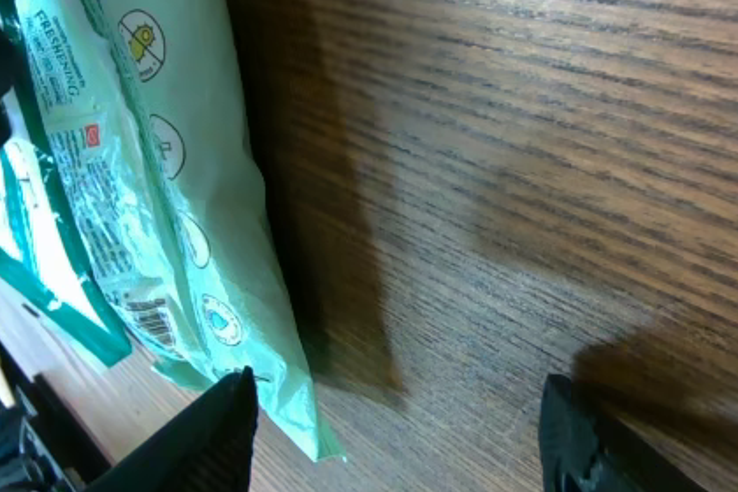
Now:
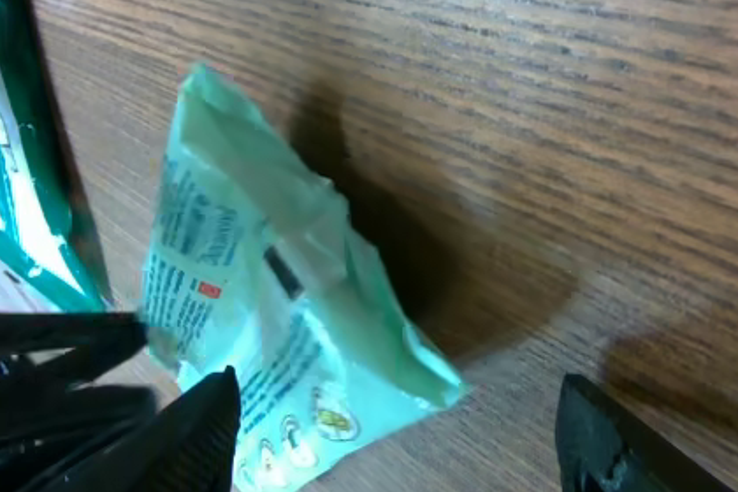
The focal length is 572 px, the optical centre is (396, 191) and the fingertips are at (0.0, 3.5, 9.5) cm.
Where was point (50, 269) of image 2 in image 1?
[70, 303]
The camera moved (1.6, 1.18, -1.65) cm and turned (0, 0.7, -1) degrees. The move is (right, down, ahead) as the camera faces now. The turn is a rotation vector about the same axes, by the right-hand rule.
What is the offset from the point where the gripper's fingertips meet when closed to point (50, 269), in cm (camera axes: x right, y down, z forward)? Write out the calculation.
Same point in image 1: (70, 303)
Lens distortion: small
Corrected for the turn = (70, 303) rotated by (0, -0.7, 1) degrees = (59, 298)
Shift in y = 298 - 269 = 29 px
Pixels from centre = 298 - 191 = 107 px
Depth = (focal length × move down - pixels from centre × move ahead) / shift = (572 × 1.18 - 107 × (-1.65)) / 29 = (674.96 - (-176.55)) / 29 = 851.51 / 29 = 29.4 cm
Right of the camera ≈ -18.0 cm
Down from the camera ≈ 4.0 cm
Offset = (right, down, depth) - fingertips = (-18.0, 4.0, 29.4) - (0.0, 3.5, 9.5) = (-18.0, 0.5, 19.9) cm
Between the fingers? no
